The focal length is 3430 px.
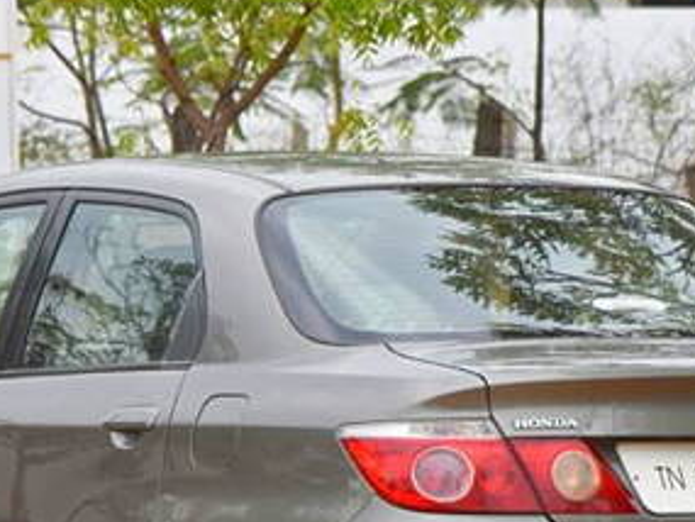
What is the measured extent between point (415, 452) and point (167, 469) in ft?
2.83

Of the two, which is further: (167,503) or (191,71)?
(191,71)

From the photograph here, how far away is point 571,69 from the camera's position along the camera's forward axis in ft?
128

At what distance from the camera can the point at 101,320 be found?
8.57 meters

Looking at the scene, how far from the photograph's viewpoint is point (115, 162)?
8956 mm

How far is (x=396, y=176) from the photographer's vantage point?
856 cm

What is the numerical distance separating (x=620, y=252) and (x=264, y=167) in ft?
3.10

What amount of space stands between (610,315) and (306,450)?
0.92 metres

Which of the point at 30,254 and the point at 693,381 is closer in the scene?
the point at 693,381

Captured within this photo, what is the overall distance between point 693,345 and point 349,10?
8.45 meters

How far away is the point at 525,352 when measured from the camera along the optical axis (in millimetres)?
7617

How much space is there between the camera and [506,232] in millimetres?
8308

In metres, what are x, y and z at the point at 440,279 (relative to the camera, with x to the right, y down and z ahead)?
(0.22, 0.04, 8.07)

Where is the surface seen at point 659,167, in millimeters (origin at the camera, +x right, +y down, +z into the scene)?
(2835, -852, 31249)

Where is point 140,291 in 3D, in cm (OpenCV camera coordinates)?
(-51, 8, 849)

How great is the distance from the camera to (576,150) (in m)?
36.2

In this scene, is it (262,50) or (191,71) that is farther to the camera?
(191,71)

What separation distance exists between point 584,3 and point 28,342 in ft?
120

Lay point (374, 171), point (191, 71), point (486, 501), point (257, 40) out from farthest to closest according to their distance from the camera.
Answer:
point (191, 71) → point (257, 40) → point (374, 171) → point (486, 501)

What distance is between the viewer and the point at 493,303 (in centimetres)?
800

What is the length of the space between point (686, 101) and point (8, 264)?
31.4 metres

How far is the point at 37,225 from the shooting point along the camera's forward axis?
354 inches

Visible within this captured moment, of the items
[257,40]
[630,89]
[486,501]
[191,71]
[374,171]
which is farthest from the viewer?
[630,89]
